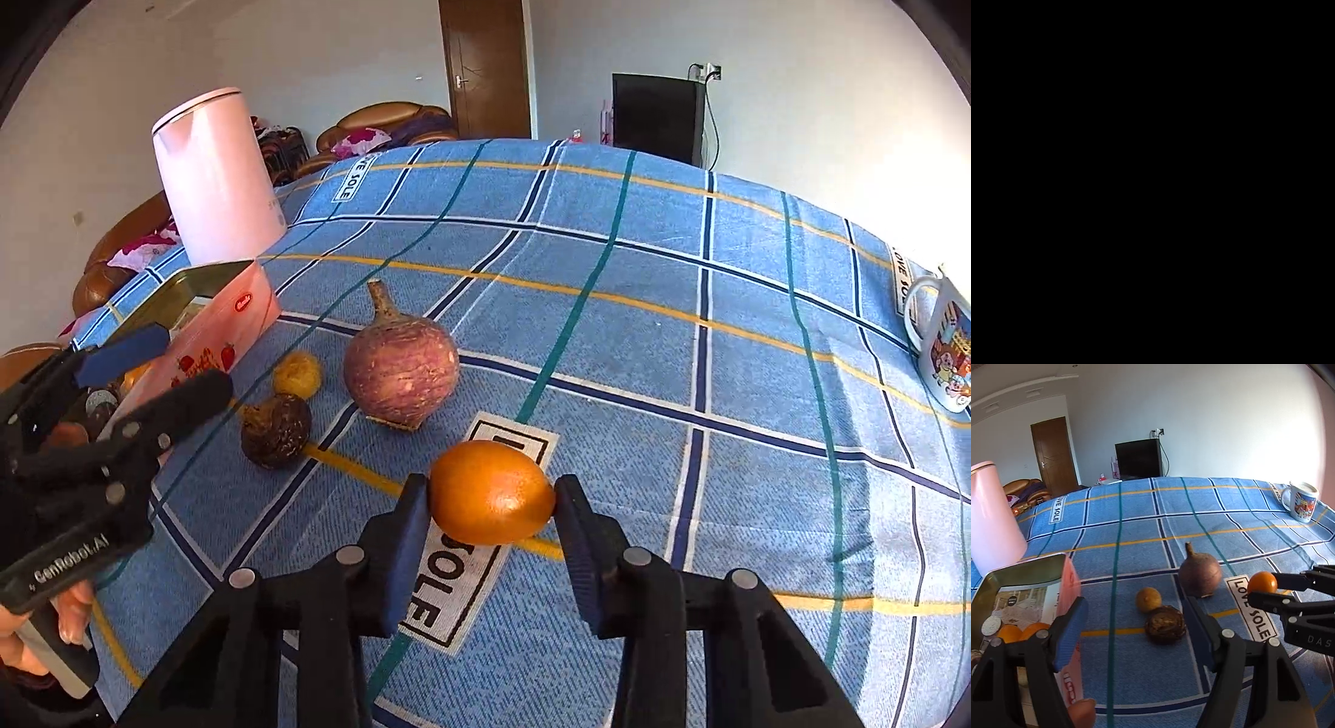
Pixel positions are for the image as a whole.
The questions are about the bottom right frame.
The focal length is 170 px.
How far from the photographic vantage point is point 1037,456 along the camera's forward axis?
294.3 cm

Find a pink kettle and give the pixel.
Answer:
[986, 515]

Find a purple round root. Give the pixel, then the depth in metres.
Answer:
(1200, 573), 0.167 metres

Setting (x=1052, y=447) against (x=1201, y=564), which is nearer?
(x=1201, y=564)

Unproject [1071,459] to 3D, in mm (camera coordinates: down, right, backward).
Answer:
(-2247, -1991, -3591)

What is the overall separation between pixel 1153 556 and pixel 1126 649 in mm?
143

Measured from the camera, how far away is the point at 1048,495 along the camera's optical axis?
2.686 meters

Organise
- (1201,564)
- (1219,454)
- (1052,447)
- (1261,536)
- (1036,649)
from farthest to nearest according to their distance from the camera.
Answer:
(1052,447) → (1219,454) → (1261,536) → (1201,564) → (1036,649)

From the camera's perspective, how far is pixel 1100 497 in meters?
0.379

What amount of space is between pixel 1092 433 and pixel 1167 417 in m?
1.896

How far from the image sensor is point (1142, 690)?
102 mm

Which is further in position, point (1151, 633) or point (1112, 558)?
point (1112, 558)

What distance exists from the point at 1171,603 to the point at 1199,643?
0.103 meters

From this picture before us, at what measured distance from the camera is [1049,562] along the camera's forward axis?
18.9cm

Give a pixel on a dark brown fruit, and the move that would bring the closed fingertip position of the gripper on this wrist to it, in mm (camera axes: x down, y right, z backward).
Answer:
[1165,624], offset (26, 26, -9)

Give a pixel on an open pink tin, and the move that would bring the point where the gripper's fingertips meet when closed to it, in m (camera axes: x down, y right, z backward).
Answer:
(1028, 571), offset (-0.009, -0.154, -0.057)

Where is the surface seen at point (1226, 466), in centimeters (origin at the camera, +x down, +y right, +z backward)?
(-63.2, 60.0, -117.3)

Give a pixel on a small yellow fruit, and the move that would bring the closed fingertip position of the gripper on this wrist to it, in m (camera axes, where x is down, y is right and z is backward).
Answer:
(1148, 599), offset (0.010, 0.010, -0.034)

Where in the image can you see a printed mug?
(1303, 502)

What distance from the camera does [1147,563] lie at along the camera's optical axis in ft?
0.781

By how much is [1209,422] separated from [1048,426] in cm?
384.9

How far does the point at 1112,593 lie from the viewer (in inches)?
7.69

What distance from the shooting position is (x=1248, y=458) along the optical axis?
39.12 inches
